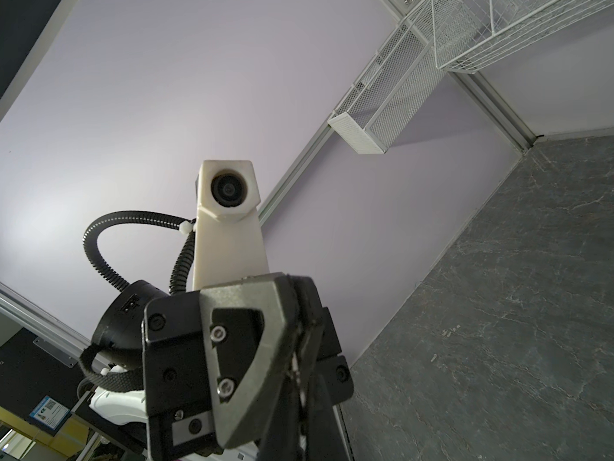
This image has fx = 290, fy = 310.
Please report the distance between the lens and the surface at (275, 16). roughly 24.2 in
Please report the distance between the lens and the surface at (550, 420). roughly 13.9 in
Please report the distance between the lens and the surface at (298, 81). roughly 25.3 in
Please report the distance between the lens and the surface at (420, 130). roughly 27.2 in
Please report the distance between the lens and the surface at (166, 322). roughly 5.5 in
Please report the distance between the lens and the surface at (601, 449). roughly 12.1 in
